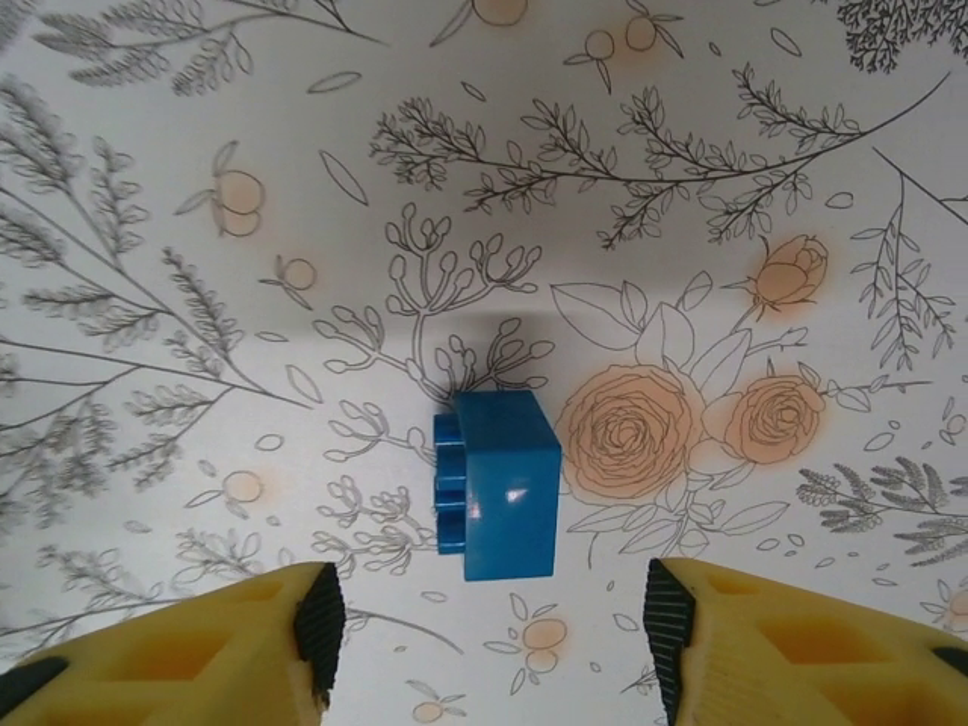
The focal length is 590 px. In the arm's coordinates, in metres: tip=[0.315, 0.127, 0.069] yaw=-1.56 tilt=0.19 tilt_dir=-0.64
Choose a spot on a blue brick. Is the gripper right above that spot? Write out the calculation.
Blue brick: pixel (499, 484)
Spot straight below the gripper: (478, 506)
Offset right in the picture ≈ 0.005 m
Offset up in the picture ≈ 0.005 m
Picture right, in the arm's axes = (cos(yaw), sin(yaw)) = (cos(-1.56), sin(-1.56)) = (0.011, -1.000)
Picture up, in the arm's axes = (-sin(yaw), cos(yaw)) = (1.000, 0.011)
Move = offset right × picture right + offset up × picture up = 0.005 × (0.011, -1.000) + 0.005 × (1.000, 0.011) = (0.005, -0.005) m
Target = tip + move = (0.315, 0.127) + (0.005, -0.005) = (0.320, 0.122) m
Length of the move = √(0.005² + (-0.005)²) = 0.007 m
Lined up (within 0.02 m)? 0.007 < 0.02, so yes
